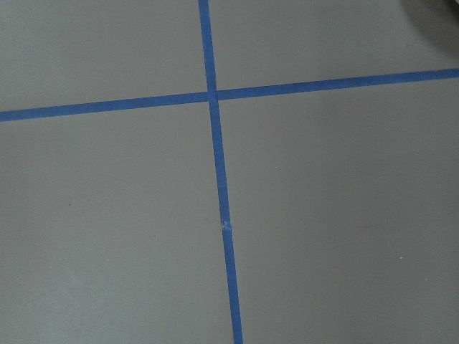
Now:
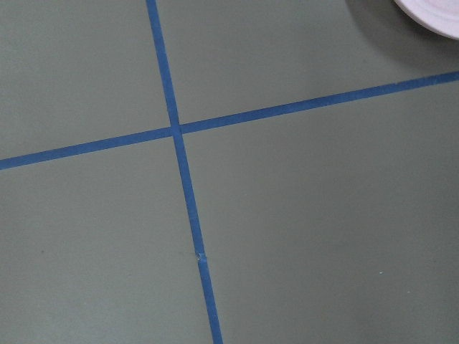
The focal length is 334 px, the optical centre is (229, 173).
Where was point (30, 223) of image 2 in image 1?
[59, 175]
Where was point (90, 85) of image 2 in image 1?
[130, 42]
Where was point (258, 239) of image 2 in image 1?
[283, 212]
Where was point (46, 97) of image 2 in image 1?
[85, 49]
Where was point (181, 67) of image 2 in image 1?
[224, 32]
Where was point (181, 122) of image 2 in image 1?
[217, 88]
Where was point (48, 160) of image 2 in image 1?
[82, 114]
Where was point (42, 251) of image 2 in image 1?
[69, 205]
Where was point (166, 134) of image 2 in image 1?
[202, 99]
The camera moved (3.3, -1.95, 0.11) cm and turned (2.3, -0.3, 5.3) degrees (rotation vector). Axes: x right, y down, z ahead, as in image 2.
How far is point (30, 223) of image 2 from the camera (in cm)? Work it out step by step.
Match in image 1: (59, 175)
Lens distortion: small
With the camera's turn undone = (59, 175) rotated by (-2.3, 0.3, -5.3) degrees = (62, 204)
Disparity in x = 62 − 30 = 32 px
Pixels from centre = 62 − 229 = -167 px
Depth = (focal length × move right − pixels from centre × move ahead) / disparity = (334 × 3.3 − (-167) × 0.11) / 32 = (1102.2 − (-18.37)) / 32 = 1120.57 / 32 = 35.0 cm
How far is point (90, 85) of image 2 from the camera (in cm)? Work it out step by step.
Match in image 1: (130, 42)
Lens distortion: small
With the camera's turn undone = (130, 42) rotated by (-2.3, 0.3, -5.3) degrees = (122, 67)
Disparity in x = 122 − 90 = 32 px
Pixels from centre = 122 − 229 = -107 px
Depth = (focal length × move right − pixels from centre × move ahead) / disparity = (334 × 3.3 − (-107) × 0.11) / 32 = (1102.2 − (-11.77)) / 32 = 1113.97 / 32 = 34.8 cm
